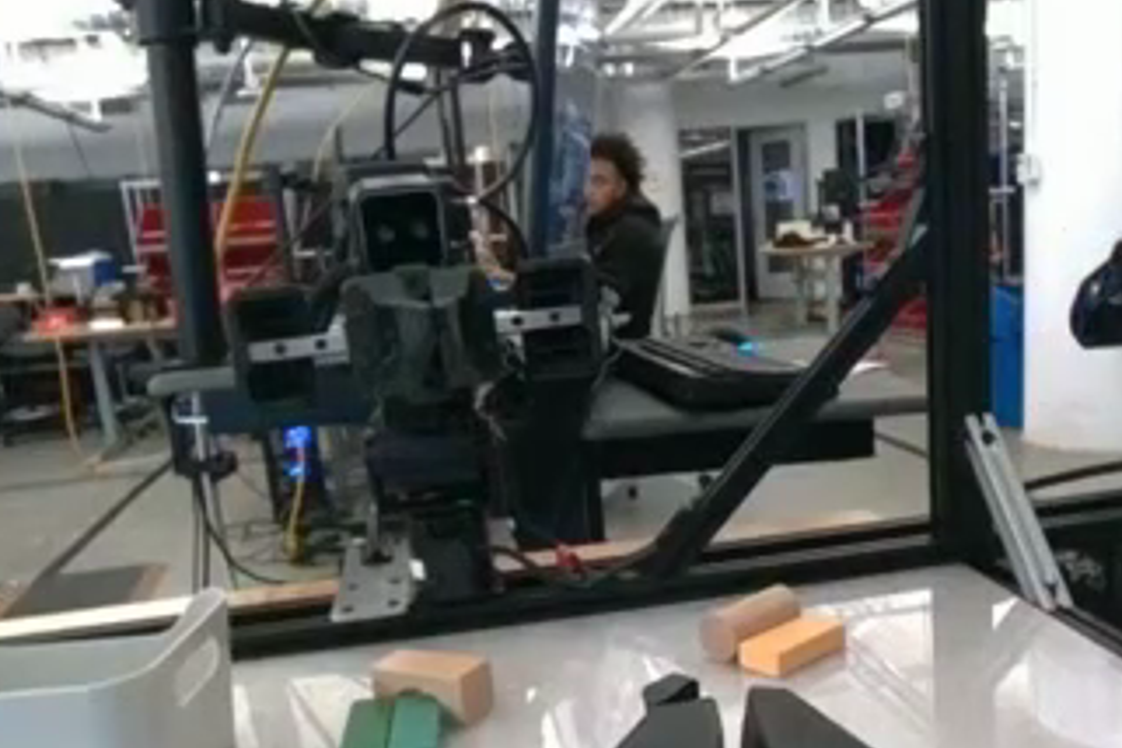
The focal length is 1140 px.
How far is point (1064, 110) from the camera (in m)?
2.93
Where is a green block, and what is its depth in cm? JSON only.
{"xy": [414, 746], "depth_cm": 45.6}
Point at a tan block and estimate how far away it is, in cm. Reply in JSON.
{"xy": [452, 676], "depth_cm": 48.9}
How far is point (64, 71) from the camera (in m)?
3.58
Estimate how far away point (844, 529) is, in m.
0.69
